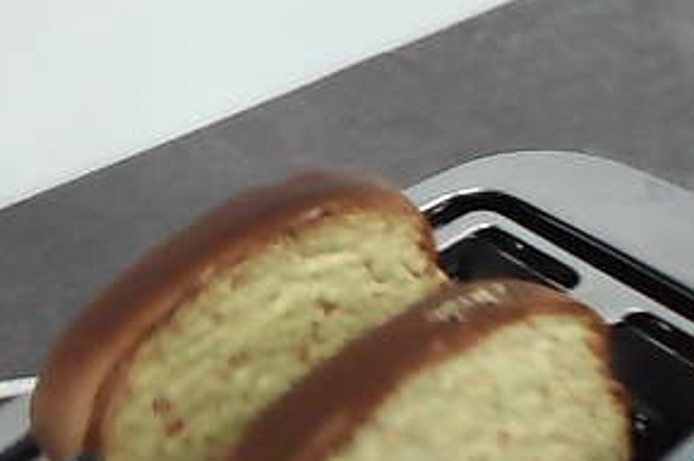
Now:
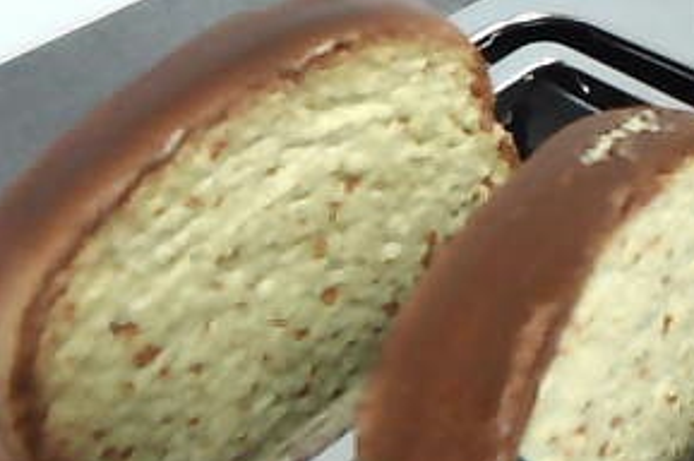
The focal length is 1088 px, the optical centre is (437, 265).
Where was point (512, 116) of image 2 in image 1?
[458, 265]
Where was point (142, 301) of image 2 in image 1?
[176, 387]
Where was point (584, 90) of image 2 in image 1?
[514, 247]
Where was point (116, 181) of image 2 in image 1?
[166, 300]
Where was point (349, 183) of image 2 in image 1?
[327, 309]
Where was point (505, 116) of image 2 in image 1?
[451, 265]
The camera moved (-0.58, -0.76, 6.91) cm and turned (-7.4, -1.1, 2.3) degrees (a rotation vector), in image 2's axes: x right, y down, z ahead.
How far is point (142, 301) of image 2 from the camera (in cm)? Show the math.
Same point in image 1: (176, 387)
Lens distortion: small
Without the rotation = (176, 387) rotated by (7.4, 1.1, -2.3) degrees = (202, 256)
Disparity in x = 202 - 142 = 60 px
Pixels from centre = 202 - 437 = -235 px
Depth = (focal length · move right - pixels from centre · move ahead) / disparity = (1088 · (-0.58) - (-235) · 6.91) / 60 = (-631.04 - (-1623.85)) / 60 = 992.81 / 60 = 16.5 cm
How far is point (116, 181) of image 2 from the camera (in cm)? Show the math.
Same point in image 1: (166, 300)
Lens distortion: small
Without the rotation = (166, 300) rotated by (7.4, 1.1, -2.3) degrees = (186, 170)
Disparity in x = 186 - 116 = 70 px
Pixels from centre = 186 - 437 = -251 px
Depth = (focal length · move right - pixels from centre · move ahead) / disparity = (1088 · (-0.58) - (-251) · 6.91) / 70 = (-631.04 - (-1734.41)) / 70 = 1103.37 / 70 = 15.8 cm
